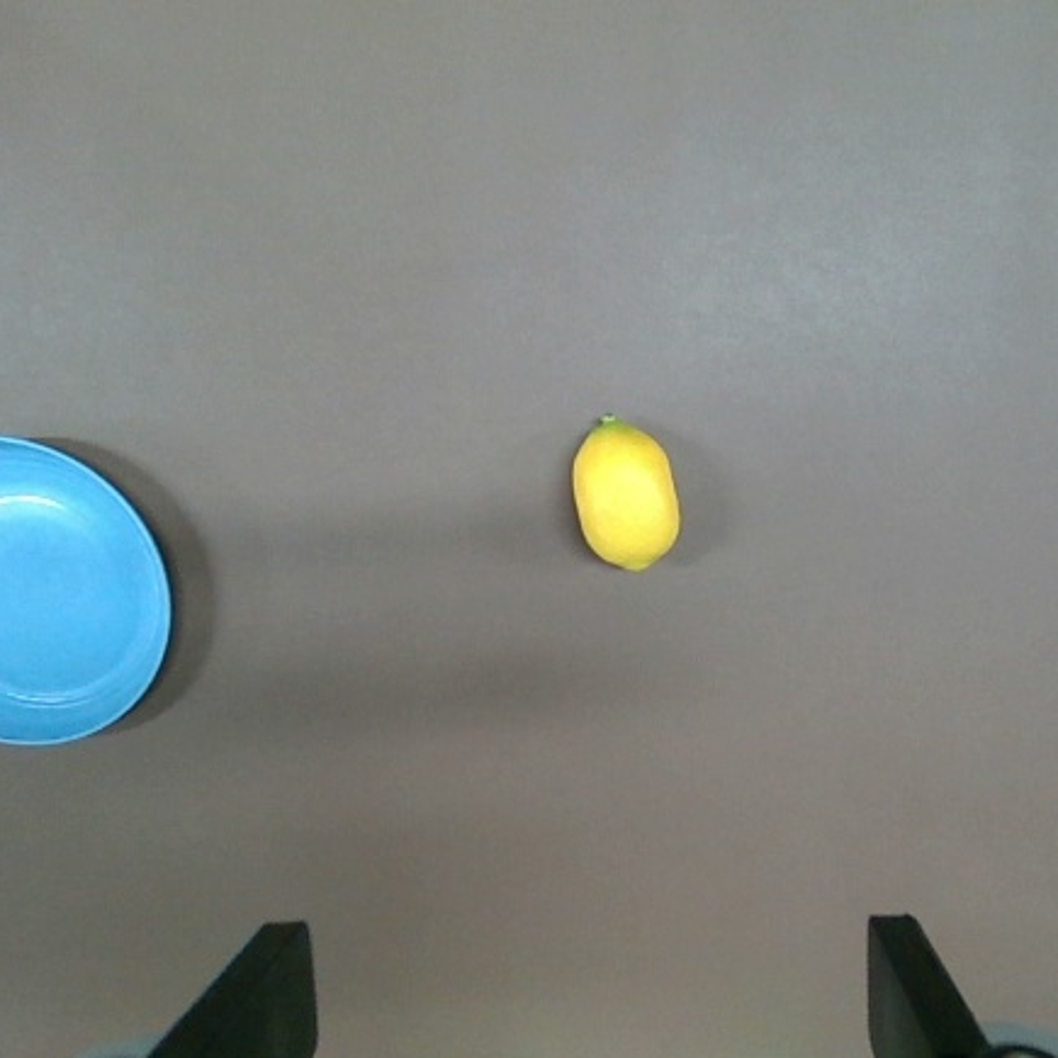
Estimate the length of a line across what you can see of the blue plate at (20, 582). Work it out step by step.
Physical size ≈ 19.4 cm
Edge pixels: (20, 441), (20, 743)
Size in the image = 743 − 441 = 302 px
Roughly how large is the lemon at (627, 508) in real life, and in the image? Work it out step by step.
Physical size ≈ 9.4 cm
Edge pixels: (608, 414), (641, 571)
Size in the image = √((641 − 608)² + (571 − 414)²) = 160 px
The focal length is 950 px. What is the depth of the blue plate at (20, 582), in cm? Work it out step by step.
Depth = focal length × physical size / size in the image = 950 × 19.4 / 302 = 61.0 cm
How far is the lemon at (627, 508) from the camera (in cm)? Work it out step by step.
Depth = focal length × physical size / size in the image = 950 × 9.4 / 160 = 55.8 cm
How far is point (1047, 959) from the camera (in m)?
0.665
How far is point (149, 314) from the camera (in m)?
0.569
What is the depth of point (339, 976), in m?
0.667
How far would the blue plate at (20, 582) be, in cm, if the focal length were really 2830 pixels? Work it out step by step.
Depth = focal length × physical size / size in the image = 2830 × 19.4 / 302 = 181.8 cm
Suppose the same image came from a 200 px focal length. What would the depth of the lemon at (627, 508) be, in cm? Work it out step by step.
Depth = focal length × physical size / size in the image = 200 × 9.4 / 160 = 11.8 cm
